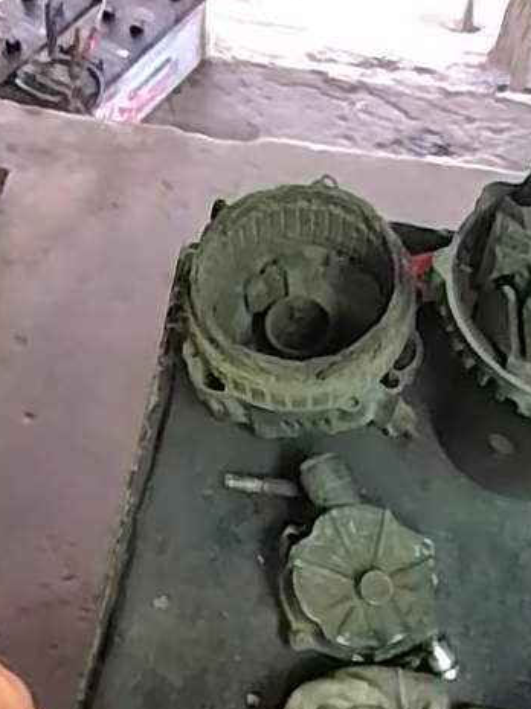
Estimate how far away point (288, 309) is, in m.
0.473
